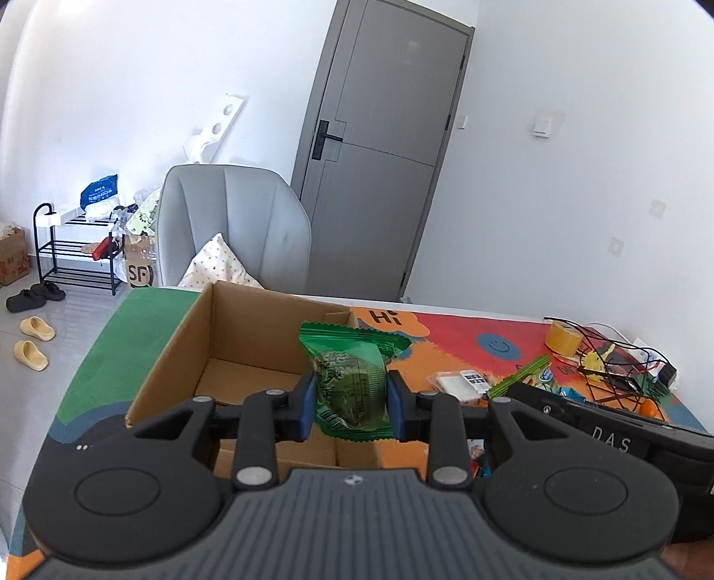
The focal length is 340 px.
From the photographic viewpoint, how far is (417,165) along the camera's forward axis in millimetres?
1930

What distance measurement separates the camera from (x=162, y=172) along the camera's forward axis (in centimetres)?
157.4

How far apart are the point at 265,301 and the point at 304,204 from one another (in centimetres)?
163.9

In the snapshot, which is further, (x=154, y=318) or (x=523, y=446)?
(x=154, y=318)

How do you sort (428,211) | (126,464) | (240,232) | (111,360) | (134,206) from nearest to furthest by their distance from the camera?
(126,464) → (111,360) → (240,232) → (134,206) → (428,211)

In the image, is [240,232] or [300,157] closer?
[240,232]

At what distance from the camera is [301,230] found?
946mm

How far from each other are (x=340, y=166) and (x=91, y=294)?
1677 mm

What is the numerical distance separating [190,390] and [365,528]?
0.282m

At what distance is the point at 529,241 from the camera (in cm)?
121.4

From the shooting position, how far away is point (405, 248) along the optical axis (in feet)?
7.094

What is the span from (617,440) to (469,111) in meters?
2.007

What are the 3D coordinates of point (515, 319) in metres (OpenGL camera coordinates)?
(0.372, -0.067, -0.719)

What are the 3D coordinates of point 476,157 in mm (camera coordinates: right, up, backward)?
(635, 706, -1600)

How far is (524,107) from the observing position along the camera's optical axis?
1224mm

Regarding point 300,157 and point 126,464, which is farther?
point 300,157

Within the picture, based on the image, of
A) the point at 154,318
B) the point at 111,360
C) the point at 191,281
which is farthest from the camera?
the point at 191,281

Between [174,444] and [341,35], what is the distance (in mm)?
2033

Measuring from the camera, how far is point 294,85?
5.114 ft

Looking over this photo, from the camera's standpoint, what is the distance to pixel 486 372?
18.73 inches

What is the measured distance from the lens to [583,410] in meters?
0.111

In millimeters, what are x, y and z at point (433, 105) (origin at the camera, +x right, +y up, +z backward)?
(466, 1127, -1776)

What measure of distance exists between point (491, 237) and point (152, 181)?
1834 mm
